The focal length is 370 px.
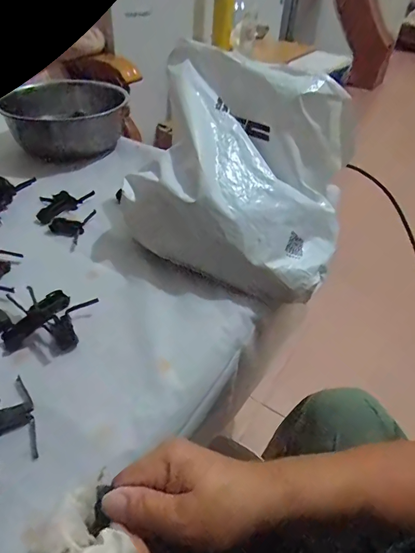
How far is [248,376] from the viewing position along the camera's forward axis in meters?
0.48

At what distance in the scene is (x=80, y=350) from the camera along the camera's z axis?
0.39 meters

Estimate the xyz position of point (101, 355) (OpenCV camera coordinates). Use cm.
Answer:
(-11.0, 8.3, 39.2)

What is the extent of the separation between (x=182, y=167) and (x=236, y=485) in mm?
347

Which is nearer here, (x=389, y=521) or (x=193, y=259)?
(x=389, y=521)

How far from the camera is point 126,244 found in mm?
528

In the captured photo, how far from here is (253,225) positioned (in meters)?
0.44

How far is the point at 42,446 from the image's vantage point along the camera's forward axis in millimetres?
320

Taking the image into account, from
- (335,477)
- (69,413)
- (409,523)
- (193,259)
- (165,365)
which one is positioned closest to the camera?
(409,523)

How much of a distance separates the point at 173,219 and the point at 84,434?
0.26 metres

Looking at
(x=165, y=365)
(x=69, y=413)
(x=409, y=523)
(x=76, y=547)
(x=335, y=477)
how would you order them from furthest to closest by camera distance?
(x=165, y=365) → (x=69, y=413) → (x=335, y=477) → (x=409, y=523) → (x=76, y=547)

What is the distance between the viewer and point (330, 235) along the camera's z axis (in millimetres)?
501

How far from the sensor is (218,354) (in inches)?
16.07

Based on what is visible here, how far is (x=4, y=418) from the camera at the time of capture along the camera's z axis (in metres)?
0.33

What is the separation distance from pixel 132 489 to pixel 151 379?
140 mm

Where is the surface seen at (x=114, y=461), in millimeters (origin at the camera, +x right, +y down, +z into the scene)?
(-78, 154, 313)

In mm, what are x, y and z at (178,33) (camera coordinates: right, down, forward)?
(-143, -1201, 1856)

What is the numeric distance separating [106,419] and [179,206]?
0.812ft

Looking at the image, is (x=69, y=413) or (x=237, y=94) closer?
(x=69, y=413)

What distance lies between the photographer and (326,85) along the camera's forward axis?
0.49m

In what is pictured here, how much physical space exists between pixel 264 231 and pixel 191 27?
5.915 feet

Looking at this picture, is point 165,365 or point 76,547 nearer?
point 76,547

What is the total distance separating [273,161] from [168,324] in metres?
0.27
